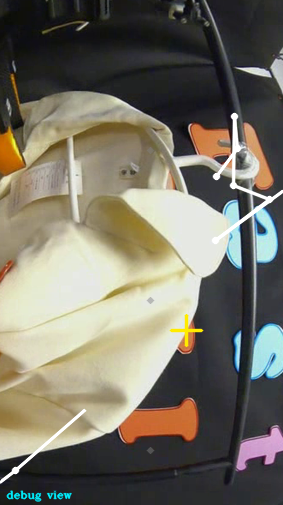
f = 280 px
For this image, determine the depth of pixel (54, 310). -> 12.4 centimeters
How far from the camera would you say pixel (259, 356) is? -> 81.8 centimeters
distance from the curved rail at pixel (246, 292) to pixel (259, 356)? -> 70.7 centimeters
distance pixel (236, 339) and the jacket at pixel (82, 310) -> 83.5 centimeters
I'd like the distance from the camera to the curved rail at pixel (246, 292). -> 27.4 centimeters
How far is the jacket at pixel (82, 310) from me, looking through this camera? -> 13.7 centimeters
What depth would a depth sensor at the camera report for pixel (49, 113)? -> 25.2 centimeters
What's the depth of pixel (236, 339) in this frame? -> 82.8 centimeters
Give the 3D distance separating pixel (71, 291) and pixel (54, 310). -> 1.4 centimeters
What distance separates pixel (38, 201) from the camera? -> 23.0 centimeters
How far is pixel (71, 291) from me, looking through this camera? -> 13.3 centimeters
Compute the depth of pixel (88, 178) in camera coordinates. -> 24.5 centimeters
